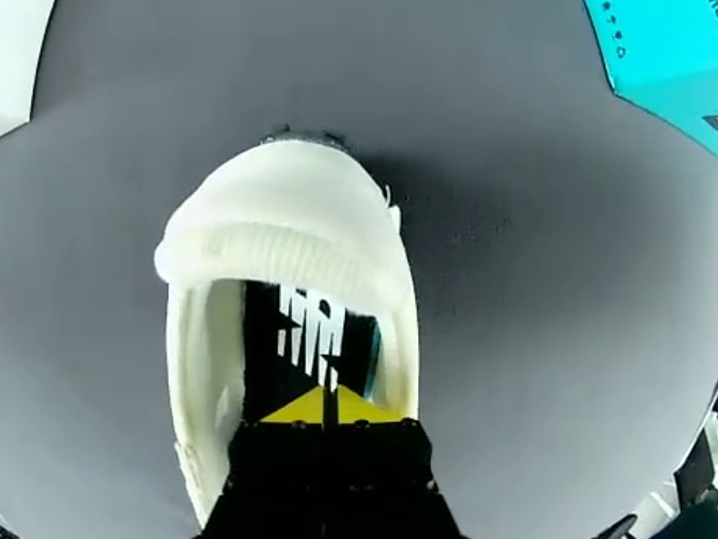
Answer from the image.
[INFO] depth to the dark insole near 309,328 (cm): 13.3
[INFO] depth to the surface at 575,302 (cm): 19.4
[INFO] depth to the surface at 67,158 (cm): 12.8
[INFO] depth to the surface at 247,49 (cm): 13.5
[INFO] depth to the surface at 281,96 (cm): 14.4
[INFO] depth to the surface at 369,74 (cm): 14.7
